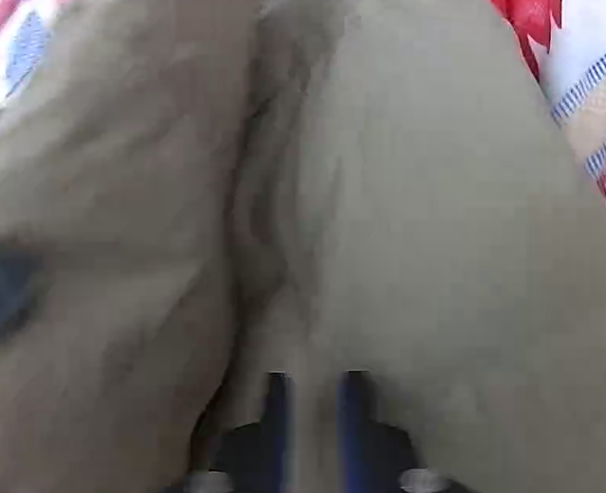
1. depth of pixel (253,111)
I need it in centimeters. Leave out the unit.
15.4
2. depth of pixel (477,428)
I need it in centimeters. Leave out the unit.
10.7
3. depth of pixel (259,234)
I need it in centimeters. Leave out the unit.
14.7
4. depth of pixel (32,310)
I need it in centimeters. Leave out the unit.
10.3
